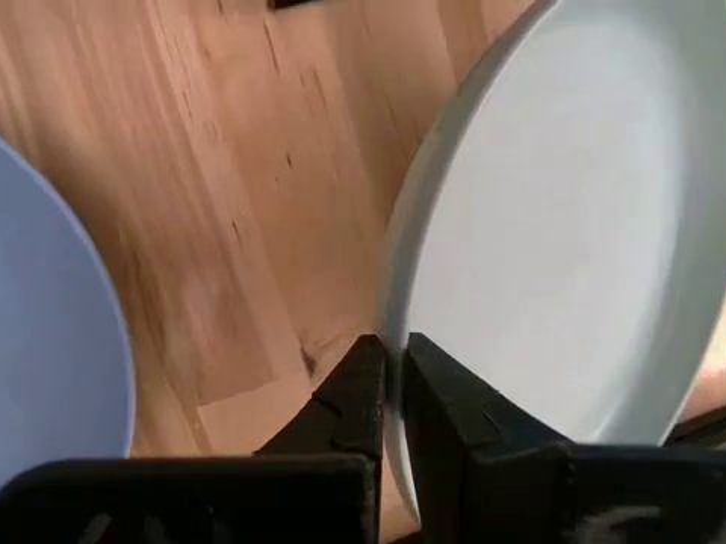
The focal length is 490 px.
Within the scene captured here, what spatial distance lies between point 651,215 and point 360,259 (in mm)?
111

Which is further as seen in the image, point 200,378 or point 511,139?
point 200,378

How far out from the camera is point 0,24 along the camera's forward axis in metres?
0.157

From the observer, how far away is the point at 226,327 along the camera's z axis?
187 millimetres

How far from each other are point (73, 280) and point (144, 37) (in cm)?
8.7

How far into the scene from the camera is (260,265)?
0.186 meters

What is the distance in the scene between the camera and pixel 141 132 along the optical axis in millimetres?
171

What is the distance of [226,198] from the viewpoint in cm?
18.0

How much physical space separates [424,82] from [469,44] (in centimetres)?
2.3

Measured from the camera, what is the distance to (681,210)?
0.192 meters

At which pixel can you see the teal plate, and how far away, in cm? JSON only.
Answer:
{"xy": [578, 227], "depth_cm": 16.3}

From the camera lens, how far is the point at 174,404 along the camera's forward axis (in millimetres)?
186

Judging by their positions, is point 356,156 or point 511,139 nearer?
point 511,139

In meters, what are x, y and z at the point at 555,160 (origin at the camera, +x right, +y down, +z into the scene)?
(0.057, -0.033, 0.146)

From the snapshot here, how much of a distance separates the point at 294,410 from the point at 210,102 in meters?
0.122

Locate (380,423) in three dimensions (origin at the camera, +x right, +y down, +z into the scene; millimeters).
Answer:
(2, 21, 68)

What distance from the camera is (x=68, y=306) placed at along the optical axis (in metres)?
0.156

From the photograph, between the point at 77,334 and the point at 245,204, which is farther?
the point at 245,204
